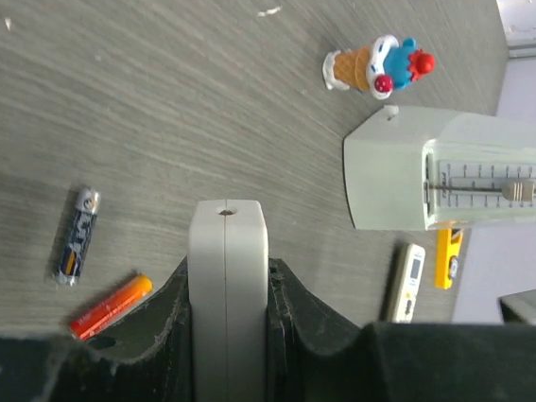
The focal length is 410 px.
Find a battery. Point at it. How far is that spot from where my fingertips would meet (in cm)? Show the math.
Where the fingertips would meet: at (236, 267), depth ≈ 14.9 cm
Battery: at (81, 225), depth ≈ 17.5 cm
Ahead = object depth − fingertip depth = 17.5 − 14.9 = 2.6 cm
Right of the fingertips ≈ -6.7 cm
Down from the fingertips ≈ -1.5 cm
Straight-line distance = √(ahead² + right² + down²) = √(2.6² + (-6.7)² + (-1.5)²) = 7.3 cm
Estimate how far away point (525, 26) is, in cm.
74.9
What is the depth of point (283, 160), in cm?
29.1
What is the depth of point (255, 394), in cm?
10.7
